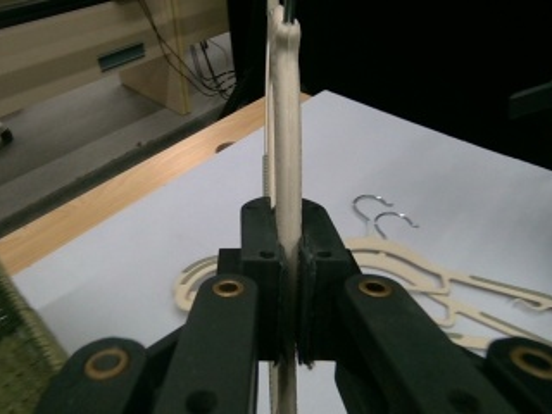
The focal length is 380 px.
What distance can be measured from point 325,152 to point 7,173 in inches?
58.81

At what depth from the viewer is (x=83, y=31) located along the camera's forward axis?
51.53 inches

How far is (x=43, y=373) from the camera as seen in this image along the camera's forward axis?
1.061 feet

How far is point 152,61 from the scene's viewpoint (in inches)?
70.41

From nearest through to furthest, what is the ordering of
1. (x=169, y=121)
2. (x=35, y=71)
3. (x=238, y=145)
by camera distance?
1. (x=238, y=145)
2. (x=35, y=71)
3. (x=169, y=121)

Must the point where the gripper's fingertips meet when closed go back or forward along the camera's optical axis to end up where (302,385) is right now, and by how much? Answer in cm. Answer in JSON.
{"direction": "forward", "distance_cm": 22.1}

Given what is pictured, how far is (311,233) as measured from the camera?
0.09 metres

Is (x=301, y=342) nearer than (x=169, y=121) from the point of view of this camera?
Yes

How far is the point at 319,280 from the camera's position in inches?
3.18

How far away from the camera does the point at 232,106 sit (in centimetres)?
166.2

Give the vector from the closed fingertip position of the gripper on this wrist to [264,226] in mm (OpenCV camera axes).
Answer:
(-2, -3, -21)

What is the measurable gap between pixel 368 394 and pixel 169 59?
1818 mm

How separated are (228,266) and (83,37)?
155.3 centimetres

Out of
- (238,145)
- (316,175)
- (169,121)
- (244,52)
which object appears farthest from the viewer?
(169,121)

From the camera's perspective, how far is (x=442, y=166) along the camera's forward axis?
0.58m

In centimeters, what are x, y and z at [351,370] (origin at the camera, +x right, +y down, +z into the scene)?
(1.5, 3.3, 7.7)

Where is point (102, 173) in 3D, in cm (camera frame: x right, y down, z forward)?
(-72.1, -14.0, 149.4)

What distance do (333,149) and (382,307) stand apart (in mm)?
554

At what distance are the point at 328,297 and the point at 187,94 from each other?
1.87 m

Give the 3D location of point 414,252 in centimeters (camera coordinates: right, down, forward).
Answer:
(16.1, 5.4, 45.5)

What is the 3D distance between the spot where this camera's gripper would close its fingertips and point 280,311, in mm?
34

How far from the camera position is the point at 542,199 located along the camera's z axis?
1.740ft

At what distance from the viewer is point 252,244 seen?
8.5 cm

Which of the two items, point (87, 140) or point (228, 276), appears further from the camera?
point (87, 140)

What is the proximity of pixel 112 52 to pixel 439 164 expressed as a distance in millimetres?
1353

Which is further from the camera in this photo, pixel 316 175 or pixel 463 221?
pixel 316 175

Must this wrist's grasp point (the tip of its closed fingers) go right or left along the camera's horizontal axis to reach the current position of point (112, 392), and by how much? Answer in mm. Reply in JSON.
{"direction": "left", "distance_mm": 21}
